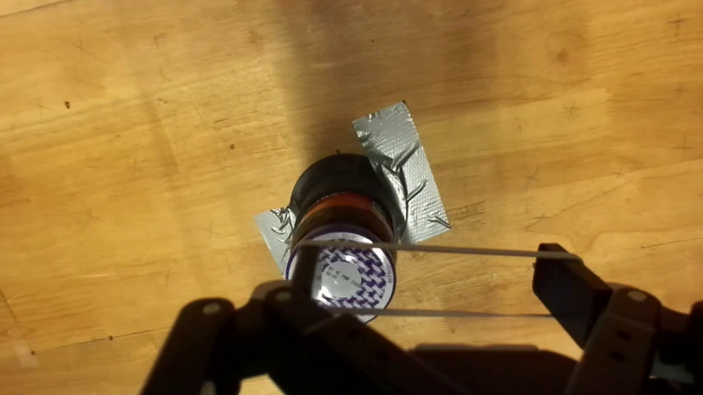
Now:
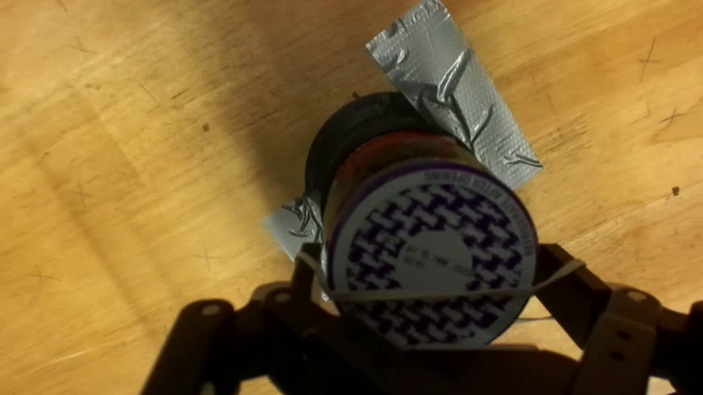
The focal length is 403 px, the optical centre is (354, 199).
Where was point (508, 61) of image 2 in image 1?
[442, 155]
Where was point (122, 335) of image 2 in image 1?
[136, 270]
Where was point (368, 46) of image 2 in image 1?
[353, 122]
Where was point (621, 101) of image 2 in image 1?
[510, 199]
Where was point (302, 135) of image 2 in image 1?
[296, 168]
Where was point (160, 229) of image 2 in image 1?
[182, 205]
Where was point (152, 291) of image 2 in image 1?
[165, 245]
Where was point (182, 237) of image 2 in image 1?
[196, 214]
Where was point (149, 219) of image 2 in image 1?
[177, 196]
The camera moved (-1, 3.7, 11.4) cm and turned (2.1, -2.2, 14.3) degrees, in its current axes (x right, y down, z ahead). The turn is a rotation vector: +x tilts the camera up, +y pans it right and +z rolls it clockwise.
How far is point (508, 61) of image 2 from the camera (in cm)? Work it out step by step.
Same point in image 1: (442, 155)
Lens distortion: small
Without the rotation = (442, 155) rotated by (-2.1, 2.2, -14.3) degrees = (446, 147)
Disparity in y = 147 − 61 = 86 px
Pixels from centre = 147 − 199 = -52 px
Depth = (focal length × move down − pixels from centre × move ahead) / disparity = (403 × 3.7 − (-52) × 11.4) / 86 = (1491.1 − (-592.8)) / 86 = 2083.9 / 86 = 24.2 cm
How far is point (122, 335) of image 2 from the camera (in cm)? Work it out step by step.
Same point in image 1: (136, 270)
Lens distortion: small
Without the rotation = (136, 270) rotated by (-2.1, 2.2, -14.3) degrees = (179, 333)
Disparity in x = 179 − 122 = 57 px
Pixels from centre = 179 − 354 = -175 px
Depth = (focal length × move right − pixels from centre × move ahead) / disparity = (403 × (-1) − (-175) × 11.4) / 57 = (-403 − (-1995)) / 57 = 1592 / 57 = 27.9 cm
